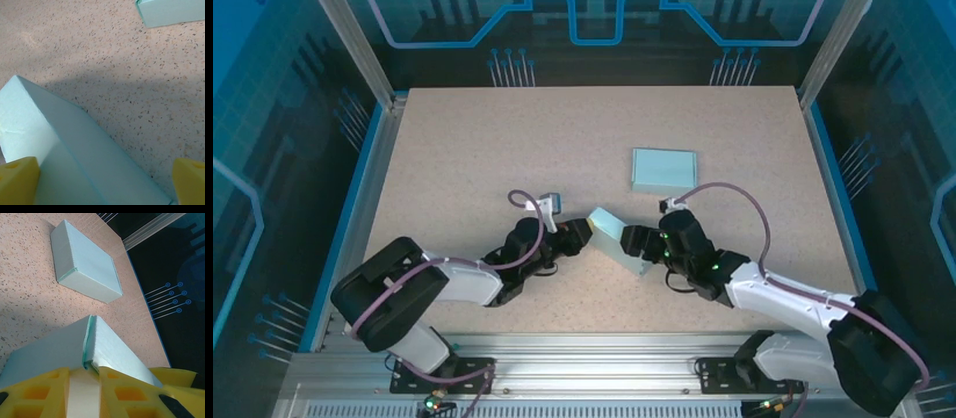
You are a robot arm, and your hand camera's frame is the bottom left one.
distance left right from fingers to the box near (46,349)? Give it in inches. It's 1.1 inches to the left.
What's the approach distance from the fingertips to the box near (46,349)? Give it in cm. About 3.0 centimetres along the axis.
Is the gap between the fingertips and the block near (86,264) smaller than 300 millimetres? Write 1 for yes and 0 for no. 1
